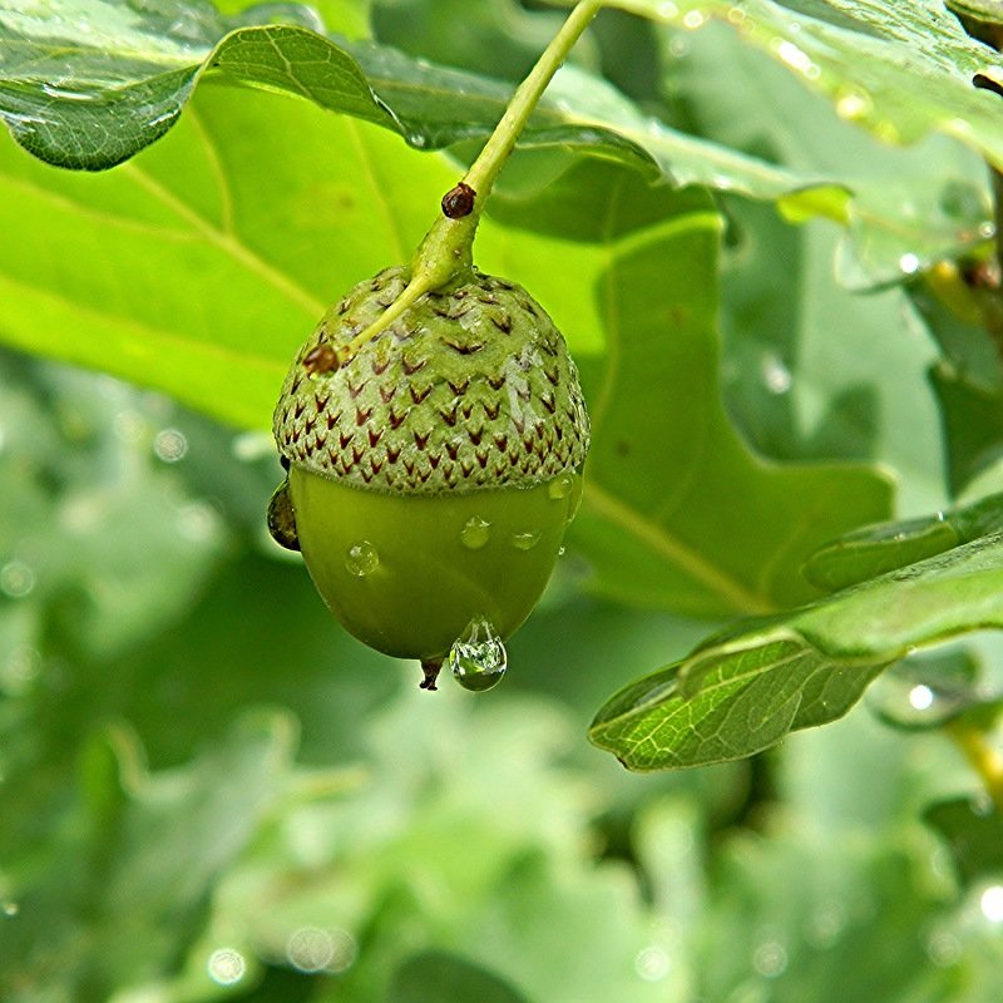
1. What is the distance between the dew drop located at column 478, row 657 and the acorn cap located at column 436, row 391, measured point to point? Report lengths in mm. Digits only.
16
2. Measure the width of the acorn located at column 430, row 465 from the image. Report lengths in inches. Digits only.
0.6
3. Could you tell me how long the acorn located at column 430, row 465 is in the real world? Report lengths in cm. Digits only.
2.5
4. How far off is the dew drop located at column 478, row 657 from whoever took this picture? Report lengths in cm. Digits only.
13.6
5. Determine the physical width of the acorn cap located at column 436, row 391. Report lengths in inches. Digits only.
0.6
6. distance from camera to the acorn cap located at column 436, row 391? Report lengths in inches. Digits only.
5.1
